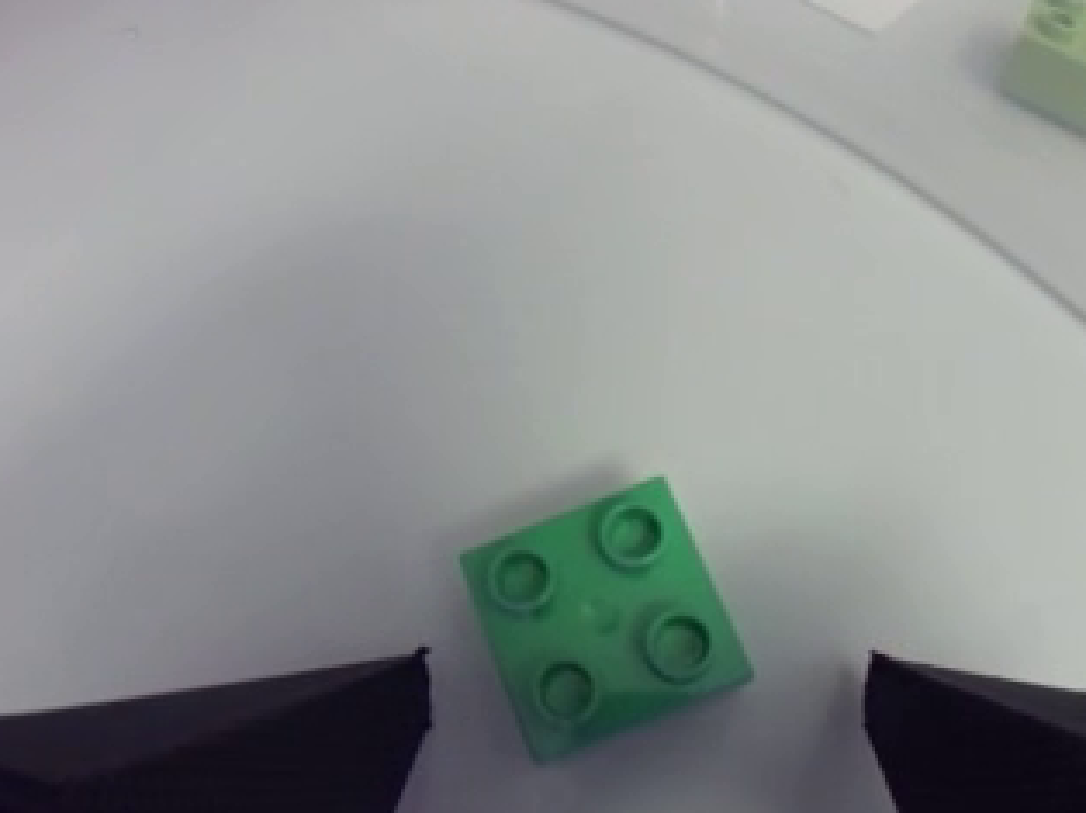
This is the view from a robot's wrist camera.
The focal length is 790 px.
> Please work out how wide the green brick is.
A: 1.2 in
B: 2.2 in
A
> What's the camera depth reading for the green brick?
A: 0.9 in
B: 1.9 in
C: 4.1 in
C
